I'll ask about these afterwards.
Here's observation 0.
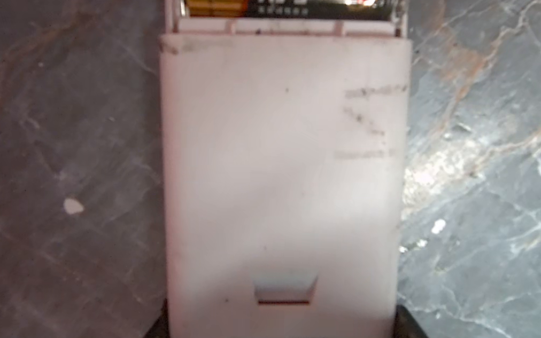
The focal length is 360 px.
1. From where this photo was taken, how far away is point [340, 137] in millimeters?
74
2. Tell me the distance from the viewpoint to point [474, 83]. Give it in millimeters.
89
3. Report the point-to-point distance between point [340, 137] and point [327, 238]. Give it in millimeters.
21
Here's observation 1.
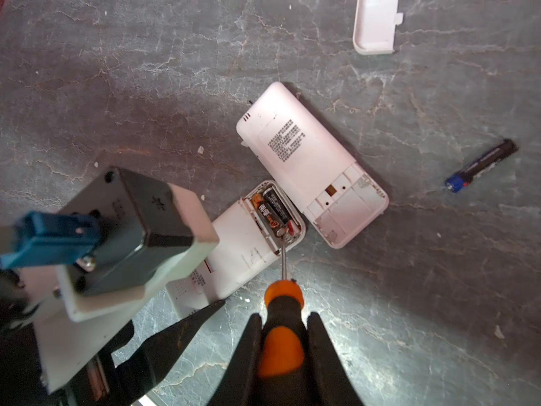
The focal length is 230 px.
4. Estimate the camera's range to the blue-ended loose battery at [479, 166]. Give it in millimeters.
138
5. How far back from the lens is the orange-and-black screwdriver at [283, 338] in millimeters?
72
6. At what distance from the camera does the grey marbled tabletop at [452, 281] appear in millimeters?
147
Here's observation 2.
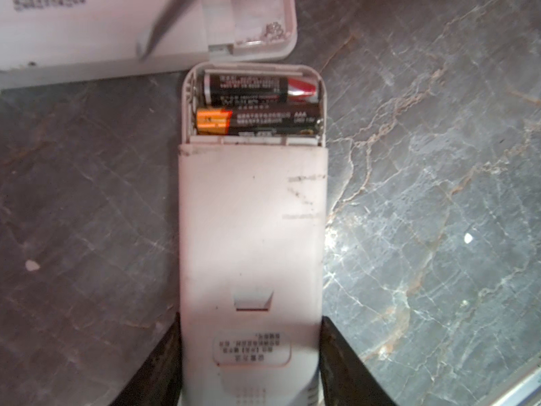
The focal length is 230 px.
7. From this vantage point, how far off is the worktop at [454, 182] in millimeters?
120
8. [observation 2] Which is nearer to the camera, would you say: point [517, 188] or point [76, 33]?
point [76, 33]
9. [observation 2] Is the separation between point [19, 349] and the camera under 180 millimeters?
Yep
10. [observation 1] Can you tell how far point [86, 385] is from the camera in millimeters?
114
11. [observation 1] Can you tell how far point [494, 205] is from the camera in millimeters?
141
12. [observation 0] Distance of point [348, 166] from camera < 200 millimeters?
Yep
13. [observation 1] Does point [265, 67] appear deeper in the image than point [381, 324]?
Yep
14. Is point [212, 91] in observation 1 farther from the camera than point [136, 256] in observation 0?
Yep
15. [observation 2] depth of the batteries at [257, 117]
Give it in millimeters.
83
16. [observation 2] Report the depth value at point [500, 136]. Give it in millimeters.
124
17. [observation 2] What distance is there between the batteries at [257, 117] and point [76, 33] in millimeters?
63
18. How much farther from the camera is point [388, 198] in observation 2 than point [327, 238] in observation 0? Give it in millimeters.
34
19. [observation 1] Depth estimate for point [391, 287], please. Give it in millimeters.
159
